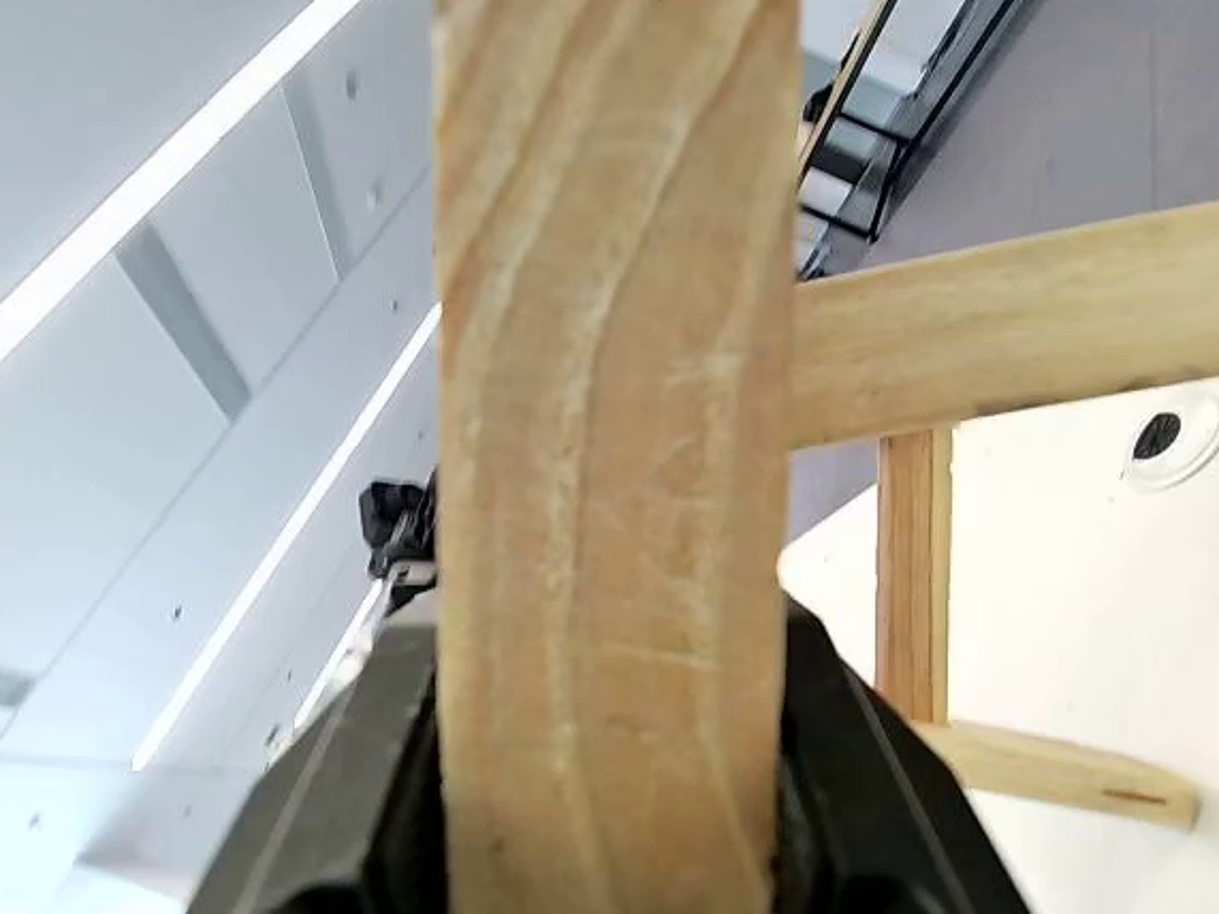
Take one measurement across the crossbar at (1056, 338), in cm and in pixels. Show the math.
Physical span ≈ 2.5 cm
Edges: (1038, 235), (1068, 401)
Span in pixels = √((1068 − 1038)² + (401 − 235)²) = 169 px
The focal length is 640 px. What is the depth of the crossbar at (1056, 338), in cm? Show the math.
Distance from the camera = focal length × physical span / span in pixels = 640 × 2.5 / 169 = 9.5 cm
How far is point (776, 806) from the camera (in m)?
0.060
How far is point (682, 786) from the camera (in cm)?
6.0
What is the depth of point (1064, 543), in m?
0.377
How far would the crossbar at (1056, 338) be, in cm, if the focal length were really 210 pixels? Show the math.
Distance from the camera = focal length × physical span / span in pixels = 210 × 2.5 / 169 = 3.1 cm
